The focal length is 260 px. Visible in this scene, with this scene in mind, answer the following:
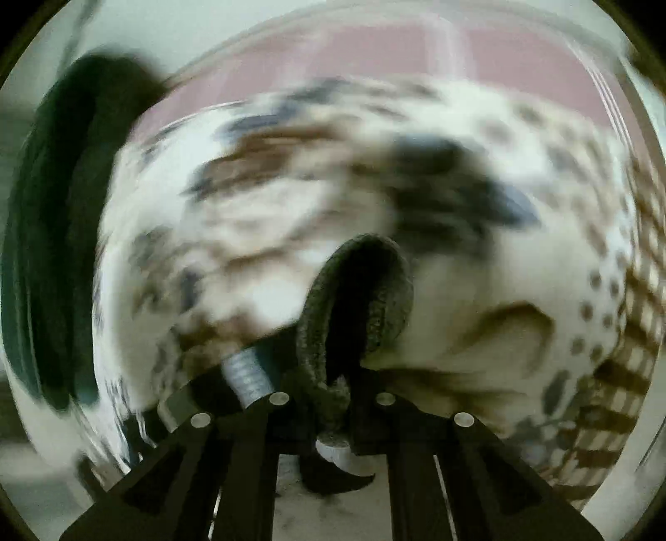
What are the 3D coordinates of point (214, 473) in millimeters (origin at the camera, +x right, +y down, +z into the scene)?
(-32, 52, 50)

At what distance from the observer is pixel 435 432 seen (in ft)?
0.199

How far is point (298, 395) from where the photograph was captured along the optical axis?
8.1 cm

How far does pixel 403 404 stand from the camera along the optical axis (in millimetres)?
74

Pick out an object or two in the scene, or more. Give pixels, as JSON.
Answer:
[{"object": "dark green cloth", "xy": [49, 250]}]

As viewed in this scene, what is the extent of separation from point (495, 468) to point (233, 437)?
7.3 centimetres

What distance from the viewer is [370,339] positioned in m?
0.093

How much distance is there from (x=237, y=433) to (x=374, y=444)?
0.128ft

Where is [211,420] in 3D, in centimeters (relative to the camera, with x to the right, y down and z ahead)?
(-3.6, 4.2, 6.3)

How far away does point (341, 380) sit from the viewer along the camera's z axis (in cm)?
8.6

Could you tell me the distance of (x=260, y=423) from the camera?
0.212ft

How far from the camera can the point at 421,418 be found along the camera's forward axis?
6.7cm

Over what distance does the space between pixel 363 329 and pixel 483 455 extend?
61mm

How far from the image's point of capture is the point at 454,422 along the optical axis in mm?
62
